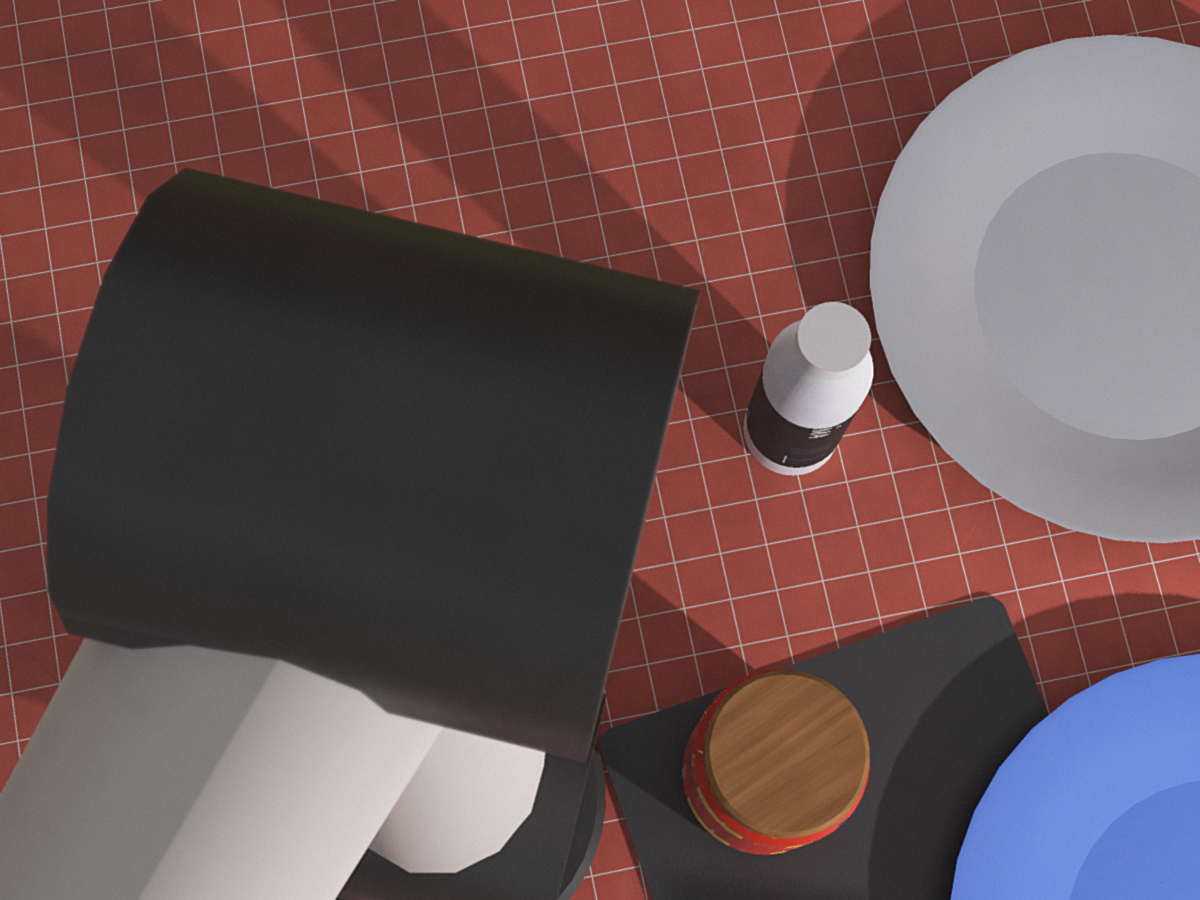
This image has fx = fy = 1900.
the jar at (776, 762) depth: 77.2 centimeters
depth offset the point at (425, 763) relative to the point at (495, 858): -19.9 centimeters
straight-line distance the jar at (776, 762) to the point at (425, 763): 27.3 centimeters
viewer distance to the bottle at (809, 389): 79.7 centimeters
